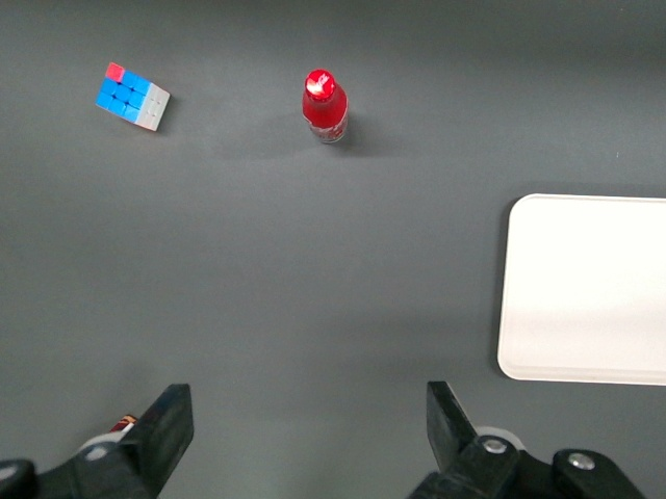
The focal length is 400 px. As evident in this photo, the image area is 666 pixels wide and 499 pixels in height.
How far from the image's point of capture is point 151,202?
0.58 m

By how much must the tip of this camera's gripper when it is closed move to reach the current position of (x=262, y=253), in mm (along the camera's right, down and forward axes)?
(-95, -55, 426)

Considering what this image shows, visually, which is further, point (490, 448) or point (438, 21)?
point (438, 21)

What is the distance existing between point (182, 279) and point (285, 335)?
0.570ft

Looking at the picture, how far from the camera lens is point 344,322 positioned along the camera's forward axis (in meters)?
0.60

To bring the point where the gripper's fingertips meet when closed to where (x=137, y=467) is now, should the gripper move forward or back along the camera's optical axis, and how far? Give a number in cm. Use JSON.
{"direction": "back", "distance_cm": 5.3}

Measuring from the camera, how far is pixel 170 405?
131mm

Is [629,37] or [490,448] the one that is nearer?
[490,448]

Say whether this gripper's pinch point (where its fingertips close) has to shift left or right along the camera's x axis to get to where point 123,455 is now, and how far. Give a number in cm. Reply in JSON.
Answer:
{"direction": "left", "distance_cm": 4.3}

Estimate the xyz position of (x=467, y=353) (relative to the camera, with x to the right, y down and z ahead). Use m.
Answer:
(0.198, 0.149, 0.603)

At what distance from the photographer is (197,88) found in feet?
1.83

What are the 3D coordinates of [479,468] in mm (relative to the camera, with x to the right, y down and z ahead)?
(34, 51, 96)

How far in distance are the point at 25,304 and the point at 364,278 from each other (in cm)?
51.0

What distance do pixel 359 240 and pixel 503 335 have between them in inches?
10.06

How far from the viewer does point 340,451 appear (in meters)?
0.63

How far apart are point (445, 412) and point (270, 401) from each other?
54.8cm

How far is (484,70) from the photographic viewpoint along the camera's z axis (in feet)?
1.81

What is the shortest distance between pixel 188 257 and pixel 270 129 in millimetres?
219

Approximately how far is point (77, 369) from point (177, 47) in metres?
0.50

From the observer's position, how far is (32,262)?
59.2 centimetres

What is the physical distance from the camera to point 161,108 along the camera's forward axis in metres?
0.56

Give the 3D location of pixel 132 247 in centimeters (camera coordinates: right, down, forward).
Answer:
(-29.8, -1.0, 58.9)

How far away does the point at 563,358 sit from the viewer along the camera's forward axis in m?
0.60

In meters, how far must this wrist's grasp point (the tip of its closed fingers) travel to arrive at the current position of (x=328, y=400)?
0.49
